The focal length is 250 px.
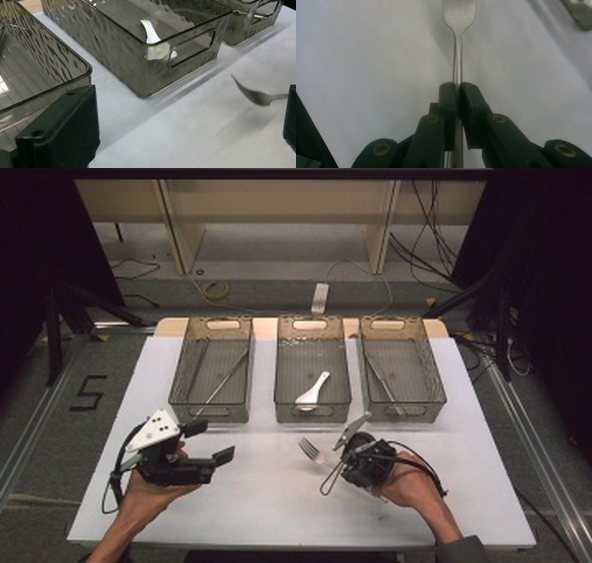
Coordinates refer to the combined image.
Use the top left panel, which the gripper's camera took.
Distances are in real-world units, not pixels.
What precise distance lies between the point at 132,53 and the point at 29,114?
4.63 inches

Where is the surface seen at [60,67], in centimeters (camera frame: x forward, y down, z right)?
(26.7, -1.7, -8.9)

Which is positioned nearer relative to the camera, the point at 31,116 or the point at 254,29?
the point at 31,116

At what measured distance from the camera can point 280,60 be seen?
14.87 inches

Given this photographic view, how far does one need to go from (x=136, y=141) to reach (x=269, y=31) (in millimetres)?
342

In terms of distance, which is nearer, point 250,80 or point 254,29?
point 250,80

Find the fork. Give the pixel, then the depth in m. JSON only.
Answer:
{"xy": [259, 95], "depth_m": 0.271}

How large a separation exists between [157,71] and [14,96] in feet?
0.514

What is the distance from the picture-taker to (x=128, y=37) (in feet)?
0.853

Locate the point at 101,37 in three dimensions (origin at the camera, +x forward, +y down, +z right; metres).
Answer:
(0.309, -0.056, -0.055)

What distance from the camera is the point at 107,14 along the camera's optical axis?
44.1 cm

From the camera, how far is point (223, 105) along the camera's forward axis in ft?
0.976

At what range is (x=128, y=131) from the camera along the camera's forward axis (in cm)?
26.2

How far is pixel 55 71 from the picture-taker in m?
0.282

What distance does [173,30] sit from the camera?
41.1 centimetres

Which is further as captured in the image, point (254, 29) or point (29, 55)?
point (254, 29)

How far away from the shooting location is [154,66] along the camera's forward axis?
269 mm

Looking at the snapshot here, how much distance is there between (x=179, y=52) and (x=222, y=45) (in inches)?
3.16
